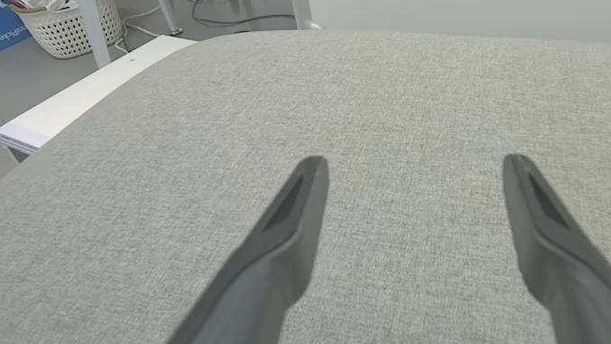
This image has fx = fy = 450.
nearer item, pixel [131, 202] vs pixel [465, 17]:
Pixel [131, 202].
nearer item, pixel [156, 83] vs pixel [224, 303]:
Pixel [224, 303].
nearer item, pixel [6, 213] vs pixel [212, 219]:
Pixel [212, 219].
pixel [465, 17] → pixel [6, 213] length:
0.52 m.
depth at pixel [284, 273]:
0.08 m.
